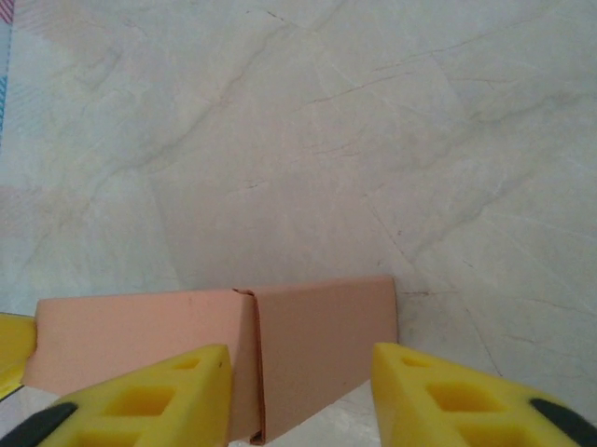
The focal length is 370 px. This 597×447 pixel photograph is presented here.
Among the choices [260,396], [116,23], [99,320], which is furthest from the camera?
[116,23]

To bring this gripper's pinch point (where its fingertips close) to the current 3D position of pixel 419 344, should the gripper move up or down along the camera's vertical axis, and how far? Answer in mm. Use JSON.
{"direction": "down", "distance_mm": 22}

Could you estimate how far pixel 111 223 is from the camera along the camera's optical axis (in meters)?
0.343

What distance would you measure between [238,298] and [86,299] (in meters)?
0.091

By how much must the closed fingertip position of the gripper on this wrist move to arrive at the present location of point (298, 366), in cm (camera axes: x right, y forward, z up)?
(0.0, 1.7, -0.7)

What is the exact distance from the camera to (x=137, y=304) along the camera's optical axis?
0.417ft

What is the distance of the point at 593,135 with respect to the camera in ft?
0.461

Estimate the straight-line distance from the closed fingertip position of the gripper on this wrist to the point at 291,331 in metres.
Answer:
0.016

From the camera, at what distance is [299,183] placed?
0.220 meters

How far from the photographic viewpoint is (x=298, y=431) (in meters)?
0.209

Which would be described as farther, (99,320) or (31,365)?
(31,365)

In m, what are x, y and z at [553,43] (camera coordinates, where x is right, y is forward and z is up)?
(0.107, 0.150, 0.075)

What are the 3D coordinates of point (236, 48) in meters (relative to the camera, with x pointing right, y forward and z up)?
(-0.041, 0.260, 0.125)

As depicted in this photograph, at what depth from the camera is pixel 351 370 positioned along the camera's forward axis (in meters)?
0.134

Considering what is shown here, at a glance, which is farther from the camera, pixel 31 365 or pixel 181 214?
pixel 181 214

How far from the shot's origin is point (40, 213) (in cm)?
44.1

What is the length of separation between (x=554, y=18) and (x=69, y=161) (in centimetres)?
43.8

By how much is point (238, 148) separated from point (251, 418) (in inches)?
7.51

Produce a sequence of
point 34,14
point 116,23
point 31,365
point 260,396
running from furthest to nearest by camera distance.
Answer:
point 34,14 > point 116,23 > point 31,365 > point 260,396

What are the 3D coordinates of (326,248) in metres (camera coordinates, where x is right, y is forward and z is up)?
(0.018, 0.206, -0.013)

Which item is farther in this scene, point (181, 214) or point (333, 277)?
point (181, 214)

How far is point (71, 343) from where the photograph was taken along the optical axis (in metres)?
0.155

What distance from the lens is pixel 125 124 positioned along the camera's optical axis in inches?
13.37

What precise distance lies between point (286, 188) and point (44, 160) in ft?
1.240

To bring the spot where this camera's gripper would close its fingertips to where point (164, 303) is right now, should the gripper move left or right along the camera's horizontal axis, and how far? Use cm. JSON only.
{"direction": "left", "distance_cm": 4.3}

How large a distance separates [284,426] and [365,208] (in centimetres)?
12.0
